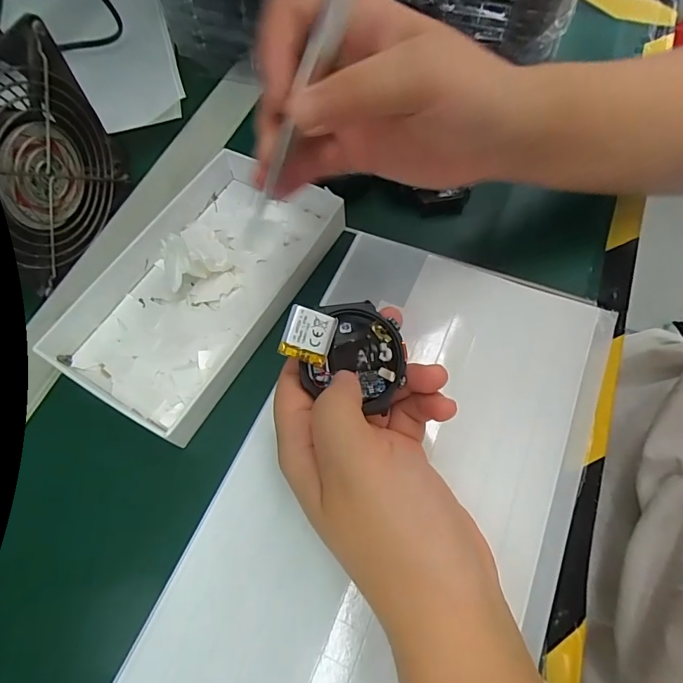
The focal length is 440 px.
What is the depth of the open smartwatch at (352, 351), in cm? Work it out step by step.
Opposite edges: (278, 353), (407, 353)
Physical size: about 5.9 cm
Size in the image = 407 - 278 = 129 px
Depth = focal length * physical size / size in the image = 440 * 5.9 / 129 = 20.1 cm
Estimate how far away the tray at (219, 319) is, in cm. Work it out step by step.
Opposite edges: (308, 187), (136, 423)
Physical size: about 18.1 cm
Size in the image = sqrt((308 - 136)^2 + (423 - 187)^2) = 292 px
Depth = focal length * physical size / size in the image = 440 * 18.1 / 292 = 27.3 cm
